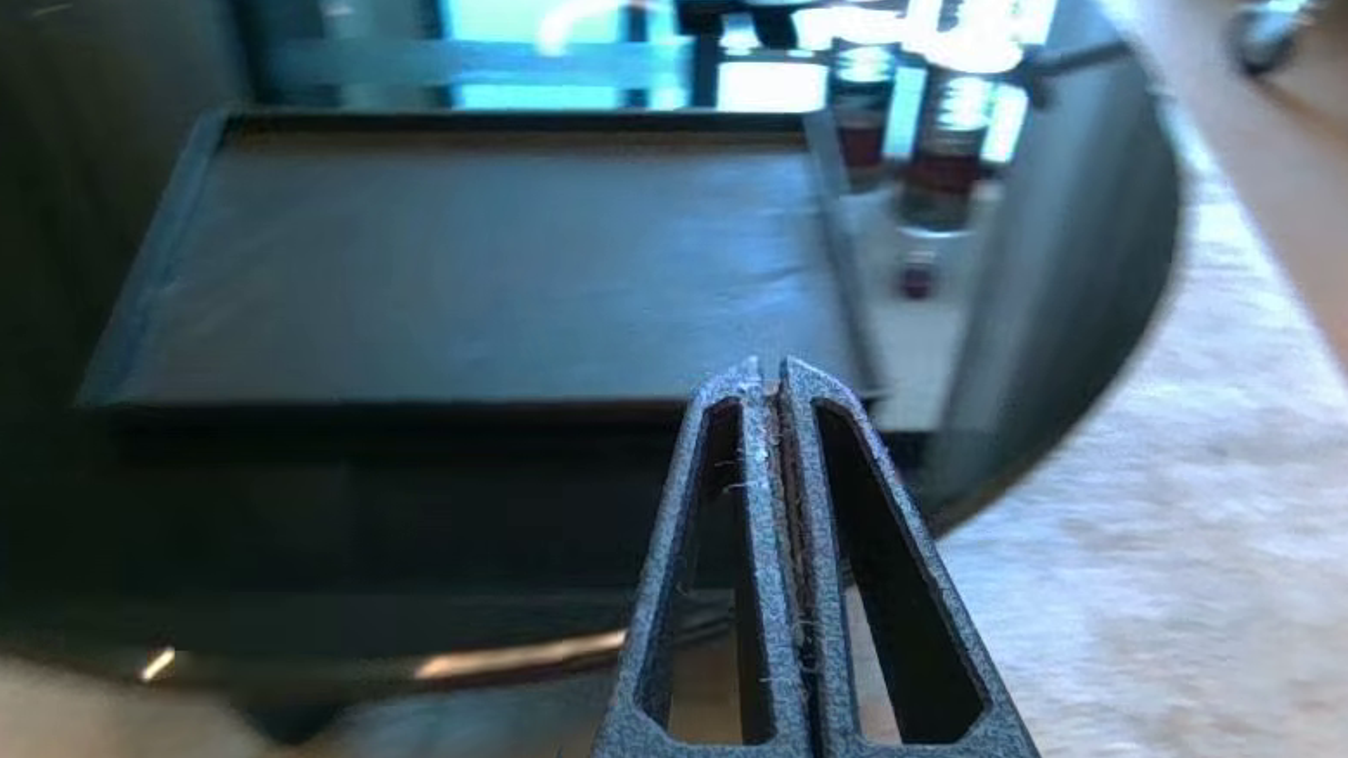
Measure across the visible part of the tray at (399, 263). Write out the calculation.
Physical size ≈ 36.8 cm
Edge pixels: (135, 262), (849, 267)
Size in the image = √((849 − 135)² + (267 − 262)²) = 714 px
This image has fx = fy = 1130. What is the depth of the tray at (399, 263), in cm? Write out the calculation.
Distance = focal length × physical size ÷ size in the image = 1130 × 36.8 ÷ 714 = 58.2 cm
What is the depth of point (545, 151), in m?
0.652
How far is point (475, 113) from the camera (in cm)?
66.2
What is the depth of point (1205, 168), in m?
1.486
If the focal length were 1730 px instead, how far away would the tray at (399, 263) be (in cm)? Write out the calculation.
Distance = focal length × physical size ÷ size in the image = 1730 × 36.8 ÷ 714 = 89.2 cm
